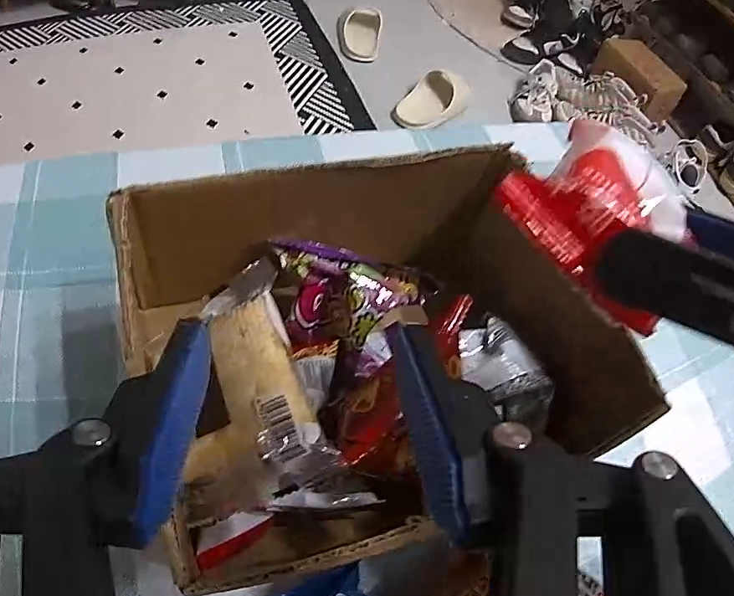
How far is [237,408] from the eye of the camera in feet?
0.684

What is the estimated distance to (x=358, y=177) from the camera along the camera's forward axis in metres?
0.270

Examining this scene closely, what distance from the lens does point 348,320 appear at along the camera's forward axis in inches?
11.32

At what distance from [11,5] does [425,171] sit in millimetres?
1975

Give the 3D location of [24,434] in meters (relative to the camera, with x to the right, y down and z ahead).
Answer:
(-0.208, 0.097, 0.264)

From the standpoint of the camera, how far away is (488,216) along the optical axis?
33.0cm

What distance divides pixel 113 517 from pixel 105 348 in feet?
0.912

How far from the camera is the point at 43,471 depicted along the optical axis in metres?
0.065

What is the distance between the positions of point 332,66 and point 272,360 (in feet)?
4.735

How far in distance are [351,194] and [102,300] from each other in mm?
190

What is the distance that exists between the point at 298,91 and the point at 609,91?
1021 mm

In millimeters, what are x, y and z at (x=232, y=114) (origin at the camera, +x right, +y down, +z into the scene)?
(-355, -484, 1270)

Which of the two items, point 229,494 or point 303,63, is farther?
point 303,63

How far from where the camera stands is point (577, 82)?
1.540m

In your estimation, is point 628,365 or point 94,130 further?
point 94,130

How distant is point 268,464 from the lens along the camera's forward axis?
19.9 cm

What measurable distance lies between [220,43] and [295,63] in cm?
25.4

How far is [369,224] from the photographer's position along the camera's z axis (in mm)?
306

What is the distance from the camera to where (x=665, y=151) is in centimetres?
139.7

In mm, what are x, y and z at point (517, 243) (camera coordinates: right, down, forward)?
(94, -31, 308)

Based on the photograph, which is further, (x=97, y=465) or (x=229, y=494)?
(x=229, y=494)

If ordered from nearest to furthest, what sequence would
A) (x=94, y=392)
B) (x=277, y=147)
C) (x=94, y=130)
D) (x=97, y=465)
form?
(x=97, y=465)
(x=94, y=392)
(x=277, y=147)
(x=94, y=130)

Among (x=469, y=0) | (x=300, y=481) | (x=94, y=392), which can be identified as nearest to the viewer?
(x=300, y=481)
